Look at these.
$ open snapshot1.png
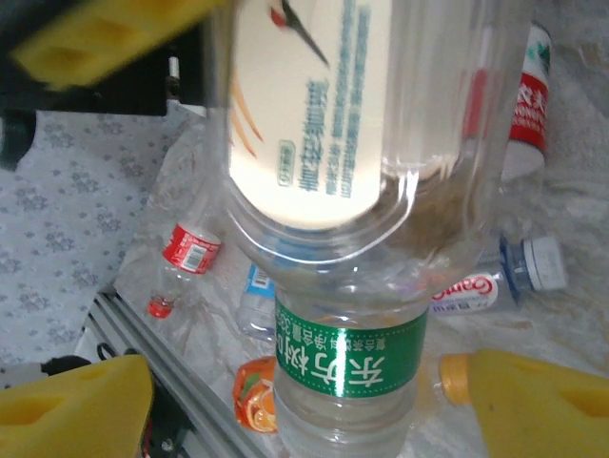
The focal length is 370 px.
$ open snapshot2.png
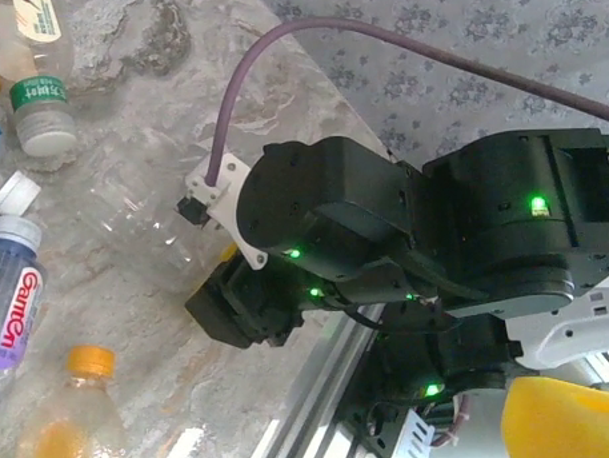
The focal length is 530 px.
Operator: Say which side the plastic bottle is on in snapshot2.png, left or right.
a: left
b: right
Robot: a
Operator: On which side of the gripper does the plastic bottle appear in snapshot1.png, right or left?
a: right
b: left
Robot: a
